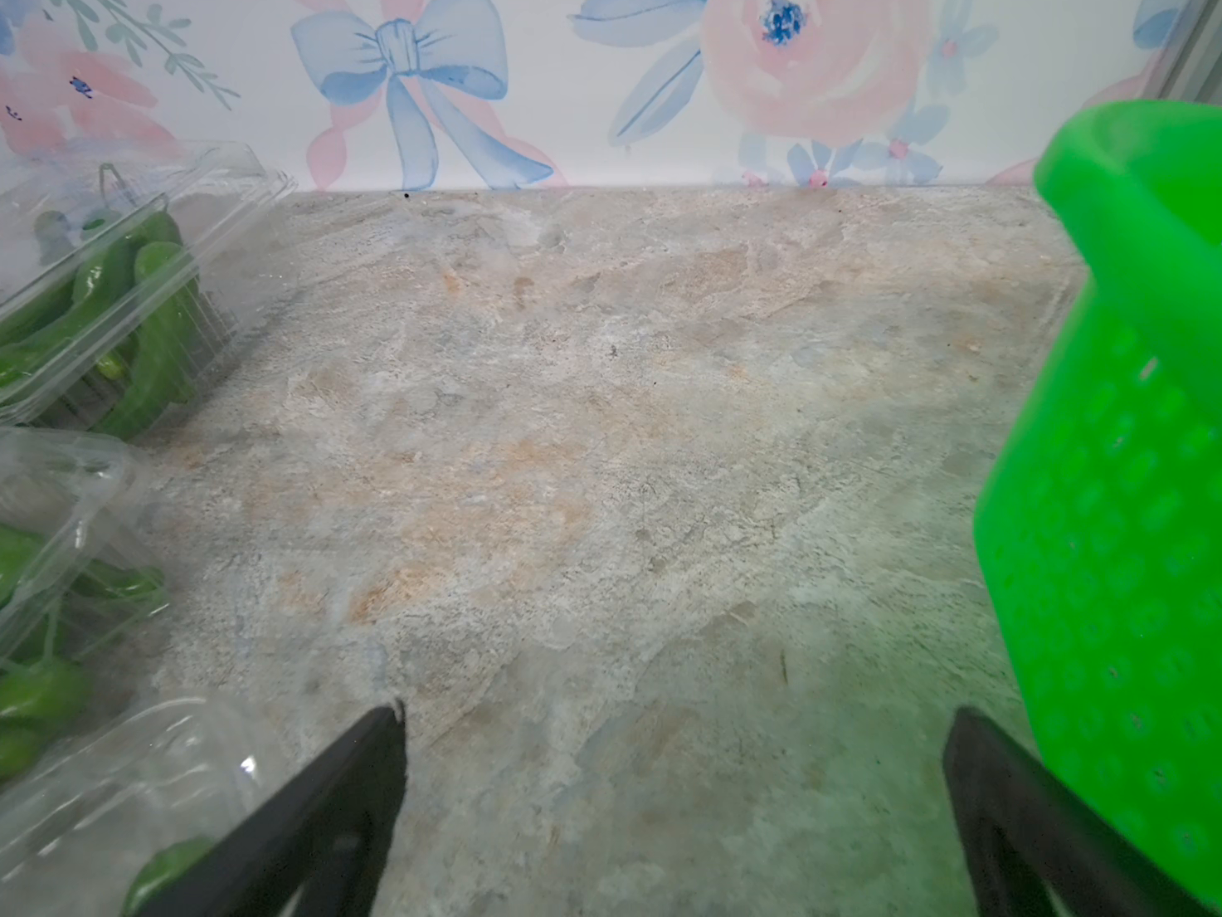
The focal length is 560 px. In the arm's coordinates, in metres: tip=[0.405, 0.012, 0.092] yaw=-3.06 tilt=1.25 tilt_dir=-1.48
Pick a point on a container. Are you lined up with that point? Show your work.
Container: pixel (81, 327)
Spot straight below the gripper: (695, 841)
Gap right in the image ~ -0.231 m
Gap up in the image ~ 0.140 m
Image right, in the arm's axes = (cos(yaw), sin(yaw)) = (cos(-3.06), sin(-3.06)) = (-0.997, -0.082)
Image up, in the arm's axes = (-sin(yaw), cos(yaw)) = (0.082, -0.997)
Move = gap right * image right + gap up * image up = -0.231 * (-0.997, -0.082) + 0.140 * (0.082, -0.997) = (0.242, -0.121) m
Target = tip + move = (0.405, 0.012) + (0.242, -0.121) = (0.647, -0.109) m
Length of the move = sqrt(0.242**2 + (-0.121)**2) = 0.271 m
Lined up (within 0.02 m)? 0.271 >= 0.02, so no
